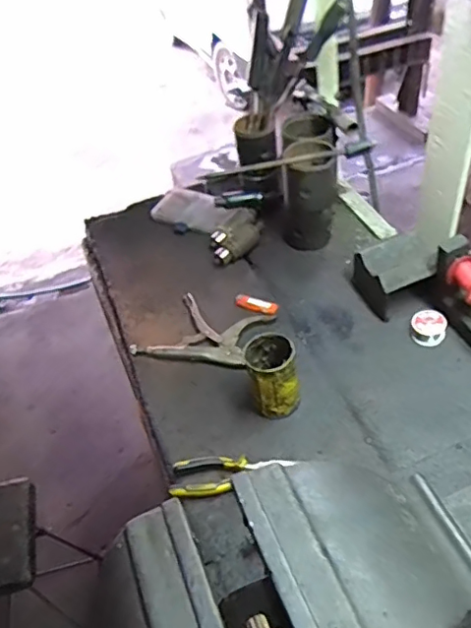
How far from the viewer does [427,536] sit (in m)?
0.468

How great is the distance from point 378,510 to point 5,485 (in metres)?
0.981

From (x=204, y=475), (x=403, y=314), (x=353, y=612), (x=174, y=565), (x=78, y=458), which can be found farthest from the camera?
(x=78, y=458)

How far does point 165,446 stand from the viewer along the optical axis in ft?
2.756

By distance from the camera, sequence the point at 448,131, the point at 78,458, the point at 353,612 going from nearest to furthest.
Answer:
1. the point at 353,612
2. the point at 448,131
3. the point at 78,458

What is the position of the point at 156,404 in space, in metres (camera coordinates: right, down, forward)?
(-0.125, 0.151, 0.909)

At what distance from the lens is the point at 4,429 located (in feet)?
6.396

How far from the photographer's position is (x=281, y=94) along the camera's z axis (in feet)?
3.614

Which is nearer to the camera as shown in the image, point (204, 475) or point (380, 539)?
point (380, 539)

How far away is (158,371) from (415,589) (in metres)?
0.634

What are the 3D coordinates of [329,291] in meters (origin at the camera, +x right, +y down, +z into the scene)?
(0.176, -0.036, 1.021)

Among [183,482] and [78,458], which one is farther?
[78,458]

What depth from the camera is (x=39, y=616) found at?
141.1 centimetres

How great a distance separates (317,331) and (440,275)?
227mm

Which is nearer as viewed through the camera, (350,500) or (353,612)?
(353,612)

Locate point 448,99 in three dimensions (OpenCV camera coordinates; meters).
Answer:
(0.395, -0.384, 1.046)

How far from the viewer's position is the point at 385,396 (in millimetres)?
845

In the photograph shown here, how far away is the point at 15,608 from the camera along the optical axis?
142.6 cm

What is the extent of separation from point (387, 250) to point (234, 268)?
30.4cm

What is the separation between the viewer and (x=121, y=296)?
3.644 ft

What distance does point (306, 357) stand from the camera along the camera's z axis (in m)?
0.929

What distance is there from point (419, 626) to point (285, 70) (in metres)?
0.971
